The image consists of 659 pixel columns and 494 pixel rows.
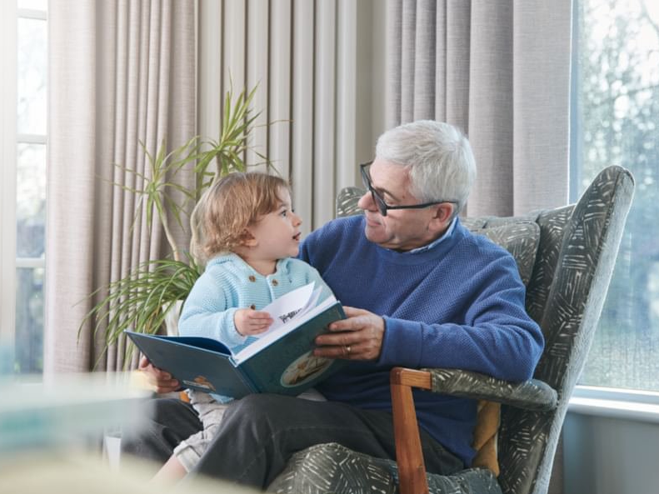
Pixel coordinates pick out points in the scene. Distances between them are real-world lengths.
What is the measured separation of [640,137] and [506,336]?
129 centimetres

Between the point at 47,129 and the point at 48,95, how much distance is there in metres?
0.12

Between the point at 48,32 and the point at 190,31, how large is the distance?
19.5 inches

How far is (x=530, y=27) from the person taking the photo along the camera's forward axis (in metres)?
2.69

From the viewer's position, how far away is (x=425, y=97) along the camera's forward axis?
301 centimetres

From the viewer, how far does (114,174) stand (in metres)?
3.10

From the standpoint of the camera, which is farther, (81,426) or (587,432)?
(587,432)

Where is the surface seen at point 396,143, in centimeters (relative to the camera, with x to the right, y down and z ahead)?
(15, -23, 193)

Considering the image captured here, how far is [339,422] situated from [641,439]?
1.22 m

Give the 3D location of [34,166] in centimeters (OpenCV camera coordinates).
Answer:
(-104, -29, 312)

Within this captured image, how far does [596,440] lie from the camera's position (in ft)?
8.49

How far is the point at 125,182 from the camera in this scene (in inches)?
122

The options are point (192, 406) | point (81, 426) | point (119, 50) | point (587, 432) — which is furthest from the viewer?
point (119, 50)

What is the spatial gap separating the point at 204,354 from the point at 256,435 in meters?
0.16

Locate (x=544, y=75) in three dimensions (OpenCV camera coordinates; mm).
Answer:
(650, -519, 2672)

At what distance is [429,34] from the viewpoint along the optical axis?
3.01 metres

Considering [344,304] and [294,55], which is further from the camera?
[294,55]

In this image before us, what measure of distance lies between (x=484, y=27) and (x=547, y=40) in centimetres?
22

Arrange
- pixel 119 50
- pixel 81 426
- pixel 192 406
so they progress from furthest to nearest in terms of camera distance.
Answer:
pixel 119 50, pixel 192 406, pixel 81 426

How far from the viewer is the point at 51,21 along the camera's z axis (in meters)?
3.01

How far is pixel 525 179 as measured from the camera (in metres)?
2.66

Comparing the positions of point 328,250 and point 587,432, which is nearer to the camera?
point 328,250

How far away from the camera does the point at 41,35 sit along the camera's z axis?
3.14 metres
